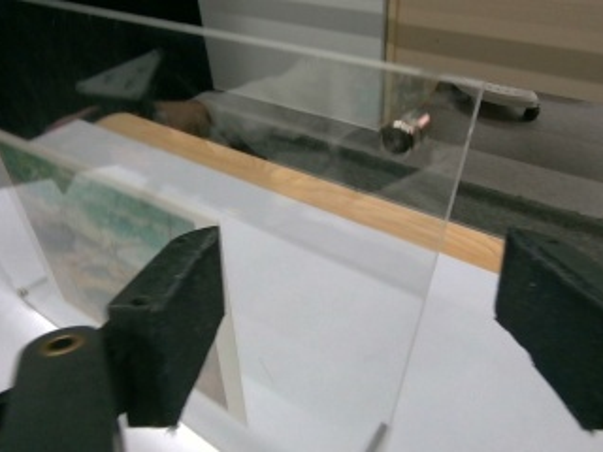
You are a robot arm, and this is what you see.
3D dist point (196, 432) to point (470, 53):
126cm
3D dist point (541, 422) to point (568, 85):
115cm
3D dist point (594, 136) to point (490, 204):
60cm
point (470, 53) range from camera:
119cm
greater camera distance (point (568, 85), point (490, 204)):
point (490, 204)
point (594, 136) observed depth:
150cm
